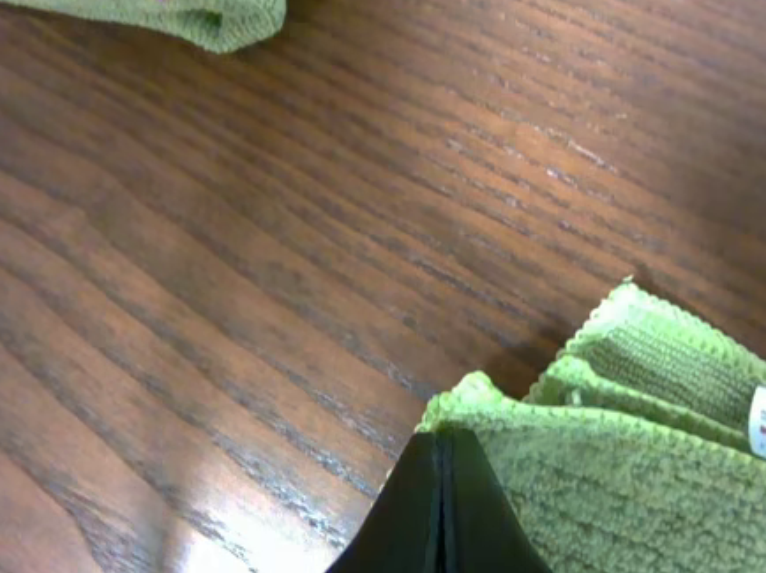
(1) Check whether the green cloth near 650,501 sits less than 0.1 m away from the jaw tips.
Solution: Yep
